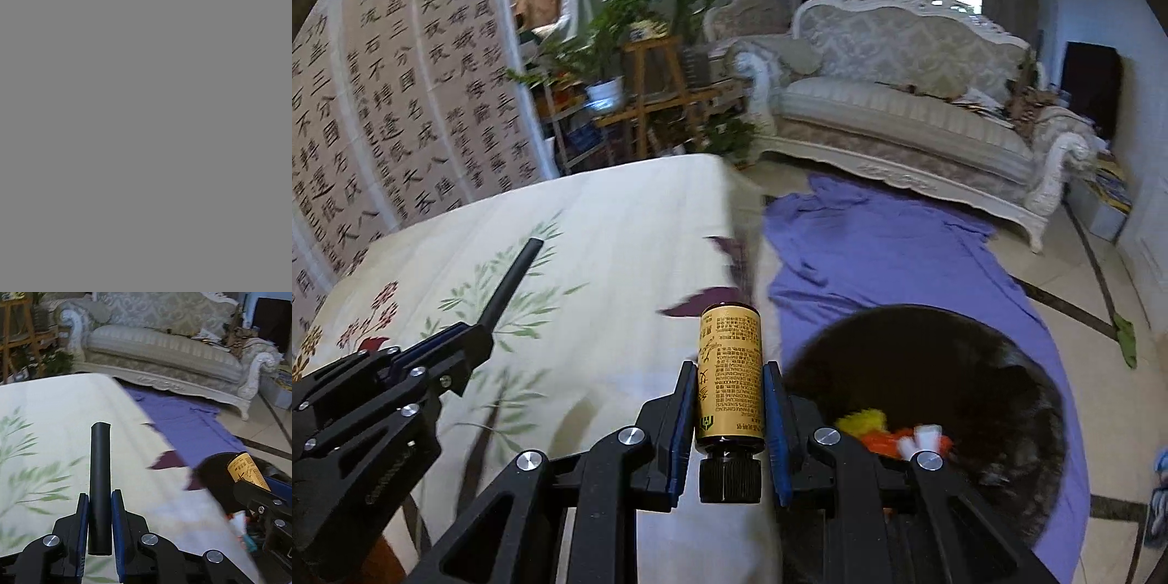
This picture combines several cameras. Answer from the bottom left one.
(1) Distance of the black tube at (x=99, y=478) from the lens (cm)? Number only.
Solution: 12.3
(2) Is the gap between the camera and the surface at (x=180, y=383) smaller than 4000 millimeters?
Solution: yes
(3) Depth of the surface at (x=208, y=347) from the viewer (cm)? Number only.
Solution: 155.0
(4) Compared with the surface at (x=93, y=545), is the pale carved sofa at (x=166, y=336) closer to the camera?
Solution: no
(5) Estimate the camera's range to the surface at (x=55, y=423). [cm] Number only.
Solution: 26.1
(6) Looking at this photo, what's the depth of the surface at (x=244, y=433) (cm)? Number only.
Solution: 159.2
